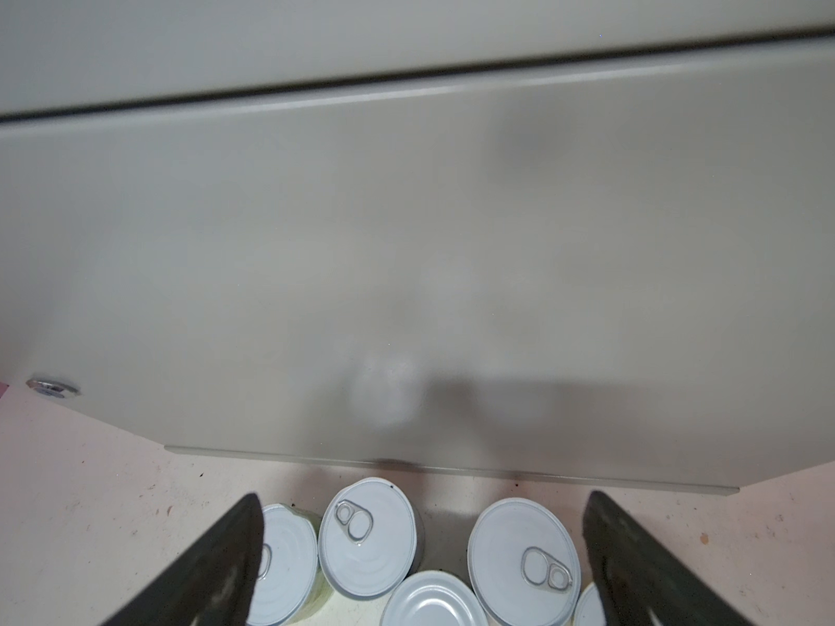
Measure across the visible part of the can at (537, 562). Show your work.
Real span ≈ 7.5 cm
Edges: (467, 562), (579, 562)
Apparent span = 579 − 467 = 112 px
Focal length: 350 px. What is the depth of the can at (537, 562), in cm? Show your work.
Distance from the camera = focal length × real span / apparent span = 350 × 7.5 / 112 = 23.4 cm
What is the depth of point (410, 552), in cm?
25.4
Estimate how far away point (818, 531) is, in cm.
27.7
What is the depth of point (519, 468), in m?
0.298
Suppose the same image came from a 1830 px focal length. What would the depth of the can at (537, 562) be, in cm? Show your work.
Distance from the camera = focal length × real span / apparent span = 1830 × 7.5 / 112 = 122.5 cm
